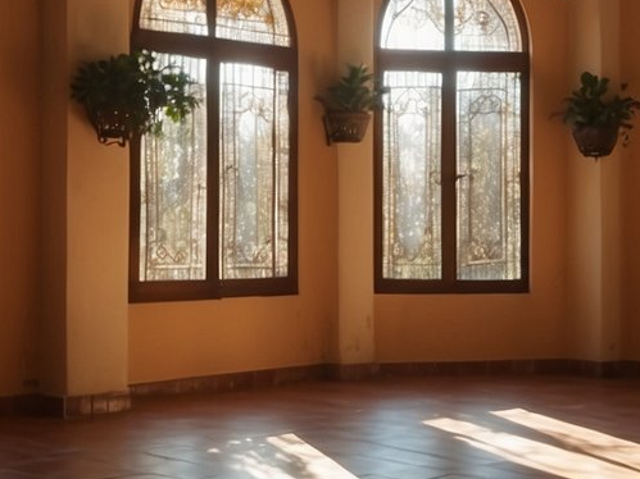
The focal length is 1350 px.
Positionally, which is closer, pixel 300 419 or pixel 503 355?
pixel 300 419

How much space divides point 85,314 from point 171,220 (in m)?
0.99

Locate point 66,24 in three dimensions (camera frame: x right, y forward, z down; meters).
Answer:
(-1.41, 7.41, -1.19)

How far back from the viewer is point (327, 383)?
8.96 metres

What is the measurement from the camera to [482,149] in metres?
9.40

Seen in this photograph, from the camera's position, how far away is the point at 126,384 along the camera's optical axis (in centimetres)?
775

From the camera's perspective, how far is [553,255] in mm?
9513

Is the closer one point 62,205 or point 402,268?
point 62,205

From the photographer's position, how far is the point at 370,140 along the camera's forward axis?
9.26 m

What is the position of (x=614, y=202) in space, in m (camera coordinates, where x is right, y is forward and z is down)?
(2.02, 9.31, -0.25)

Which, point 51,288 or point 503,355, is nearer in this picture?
point 51,288

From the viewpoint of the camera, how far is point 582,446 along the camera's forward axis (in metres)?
6.60

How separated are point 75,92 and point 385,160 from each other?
269 centimetres

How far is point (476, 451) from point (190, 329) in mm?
2498

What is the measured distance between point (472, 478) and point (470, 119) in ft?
13.4

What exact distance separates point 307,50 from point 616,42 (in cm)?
214

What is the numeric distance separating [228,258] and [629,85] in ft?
9.86

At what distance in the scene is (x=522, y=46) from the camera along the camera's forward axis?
9.45 m

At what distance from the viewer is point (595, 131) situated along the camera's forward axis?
905 centimetres

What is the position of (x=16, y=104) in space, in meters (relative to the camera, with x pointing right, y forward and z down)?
(-1.69, 7.45, -0.75)

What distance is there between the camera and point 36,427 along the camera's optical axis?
7047 millimetres
